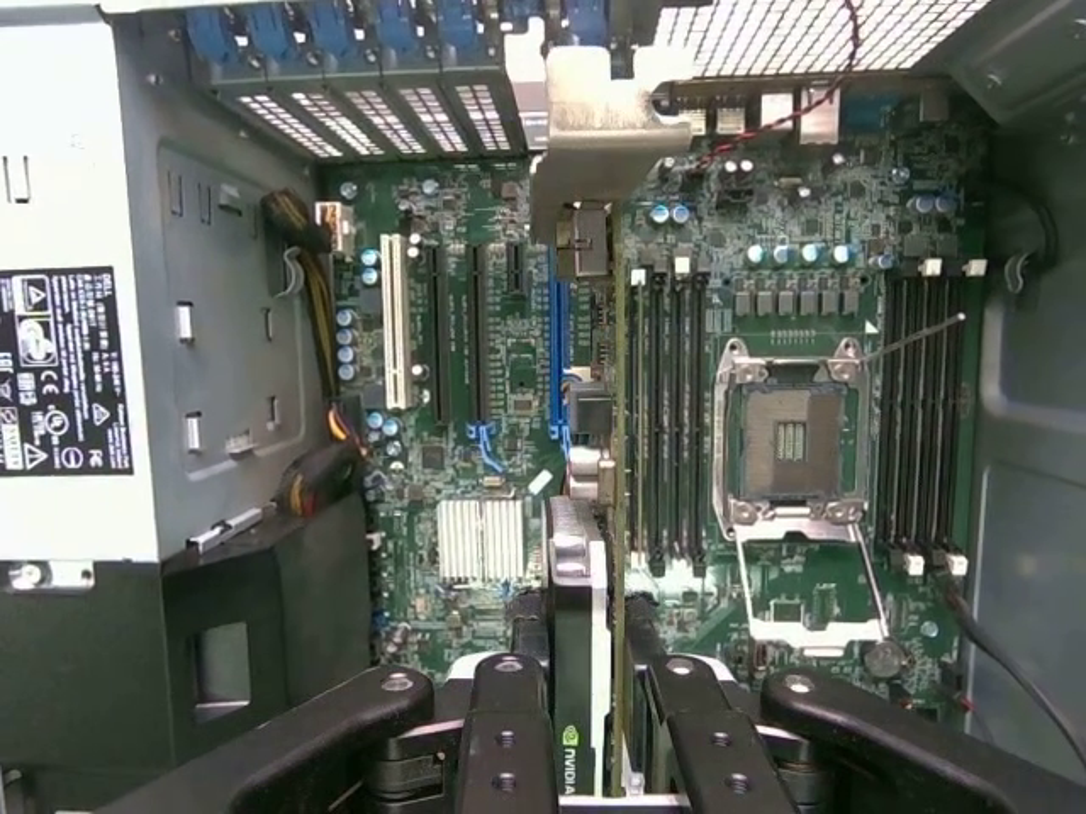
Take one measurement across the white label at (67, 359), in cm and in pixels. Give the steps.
Real size ≈ 6.5 cm
Edge pixels: (67, 268), (67, 475)
Size in the image = 475 − 268 = 207 px
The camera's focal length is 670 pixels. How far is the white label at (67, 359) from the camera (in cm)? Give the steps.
Depth = focal length × real size / size in the image = 670 × 6.5 / 207 = 21.0 cm
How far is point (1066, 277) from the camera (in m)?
0.273
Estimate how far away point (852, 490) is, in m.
0.336
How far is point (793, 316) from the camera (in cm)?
32.9
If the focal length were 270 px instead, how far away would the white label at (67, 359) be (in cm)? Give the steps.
Depth = focal length × real size / size in the image = 270 × 6.5 / 207 = 8.5 cm
